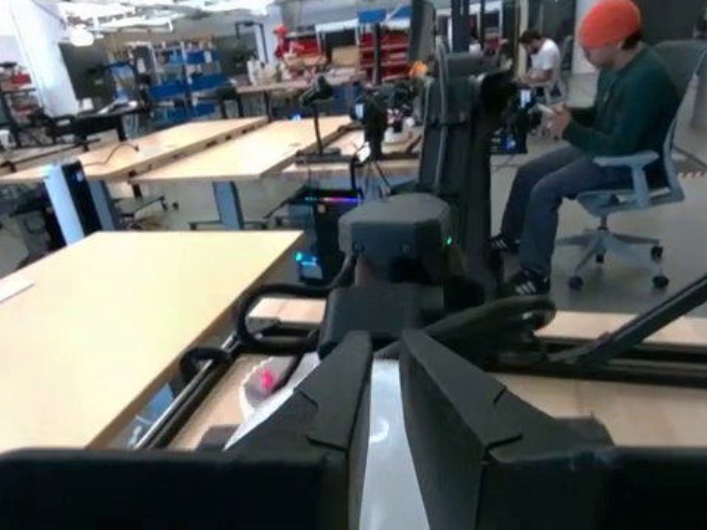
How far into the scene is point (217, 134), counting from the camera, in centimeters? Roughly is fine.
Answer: 303 cm
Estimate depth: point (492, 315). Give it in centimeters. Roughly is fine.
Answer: 20 cm
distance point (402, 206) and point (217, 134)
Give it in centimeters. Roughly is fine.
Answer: 301 cm
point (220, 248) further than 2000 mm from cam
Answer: No
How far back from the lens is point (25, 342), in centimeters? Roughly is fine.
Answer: 89 cm
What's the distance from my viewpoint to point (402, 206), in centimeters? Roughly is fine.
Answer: 27 cm
